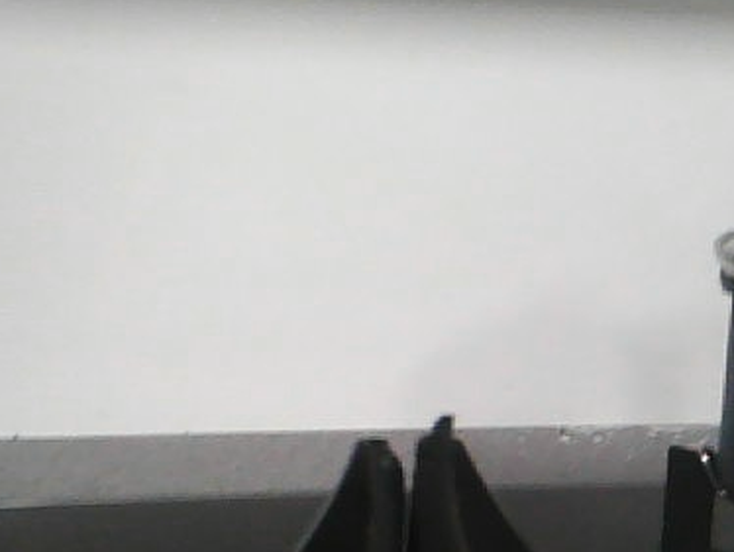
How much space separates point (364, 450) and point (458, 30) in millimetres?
461

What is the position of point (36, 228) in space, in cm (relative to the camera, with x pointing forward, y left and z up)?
(53.2, 17.9, 2.6)

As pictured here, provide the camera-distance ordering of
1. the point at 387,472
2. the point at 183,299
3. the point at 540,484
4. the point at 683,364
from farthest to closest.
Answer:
the point at 683,364 > the point at 183,299 > the point at 540,484 > the point at 387,472

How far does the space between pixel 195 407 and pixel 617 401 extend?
0.259 metres

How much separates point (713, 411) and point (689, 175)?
0.506 ft

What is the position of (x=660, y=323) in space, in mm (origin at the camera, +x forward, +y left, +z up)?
(595, -183, -29)

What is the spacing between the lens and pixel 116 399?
0.562m

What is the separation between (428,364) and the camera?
1.912 feet

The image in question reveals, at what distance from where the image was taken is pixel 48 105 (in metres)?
0.517

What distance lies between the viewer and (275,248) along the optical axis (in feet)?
1.816

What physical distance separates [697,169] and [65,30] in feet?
1.214

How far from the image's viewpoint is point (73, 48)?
1.678ft

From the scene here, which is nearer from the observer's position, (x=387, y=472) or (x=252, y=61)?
(x=387, y=472)

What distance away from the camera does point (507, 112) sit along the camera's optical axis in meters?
0.553

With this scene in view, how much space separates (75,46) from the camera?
0.512m

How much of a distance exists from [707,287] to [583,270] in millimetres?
82

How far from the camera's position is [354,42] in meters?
0.532

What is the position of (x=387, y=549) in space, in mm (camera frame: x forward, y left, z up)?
(87, -2, -24)

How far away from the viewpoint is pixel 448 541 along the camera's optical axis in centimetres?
8.7

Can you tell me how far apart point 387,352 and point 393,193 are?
96 millimetres

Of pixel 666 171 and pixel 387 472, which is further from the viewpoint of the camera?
pixel 666 171

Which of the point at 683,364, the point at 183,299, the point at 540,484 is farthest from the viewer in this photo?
the point at 683,364

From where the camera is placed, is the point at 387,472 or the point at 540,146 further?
the point at 540,146
